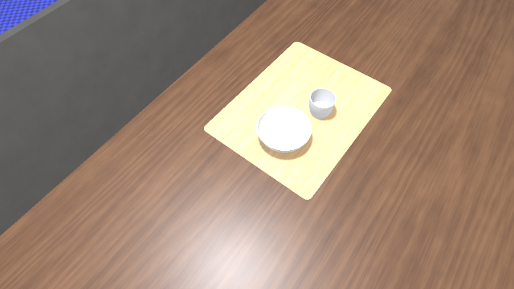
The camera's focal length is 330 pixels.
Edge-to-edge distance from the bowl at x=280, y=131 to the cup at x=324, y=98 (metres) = 0.024
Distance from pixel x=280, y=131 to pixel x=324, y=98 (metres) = 0.122
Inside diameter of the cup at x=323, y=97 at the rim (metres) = 0.049
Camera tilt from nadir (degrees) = 33
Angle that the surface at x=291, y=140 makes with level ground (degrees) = 2
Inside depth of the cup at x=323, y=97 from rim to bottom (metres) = 0.035
